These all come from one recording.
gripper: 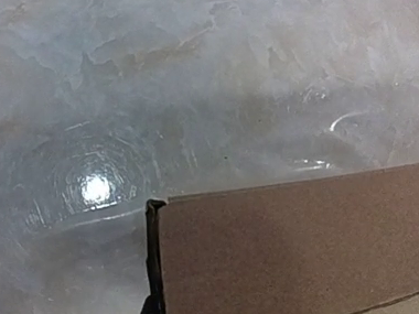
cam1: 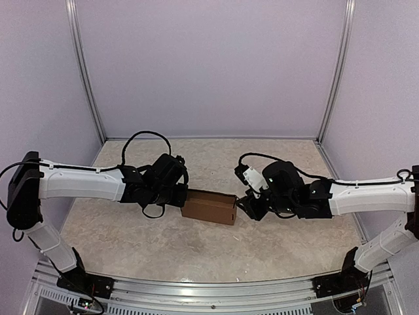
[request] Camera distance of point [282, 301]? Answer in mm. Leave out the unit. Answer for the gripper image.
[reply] 84
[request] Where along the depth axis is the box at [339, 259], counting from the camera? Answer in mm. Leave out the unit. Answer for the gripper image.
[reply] 94
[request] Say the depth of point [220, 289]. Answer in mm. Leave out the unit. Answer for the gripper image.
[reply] 86
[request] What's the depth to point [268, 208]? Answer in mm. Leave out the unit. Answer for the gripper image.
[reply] 112
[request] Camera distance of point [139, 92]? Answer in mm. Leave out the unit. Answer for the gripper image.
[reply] 210
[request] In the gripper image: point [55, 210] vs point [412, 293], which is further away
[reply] point [55, 210]
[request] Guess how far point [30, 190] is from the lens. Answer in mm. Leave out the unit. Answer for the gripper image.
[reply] 190
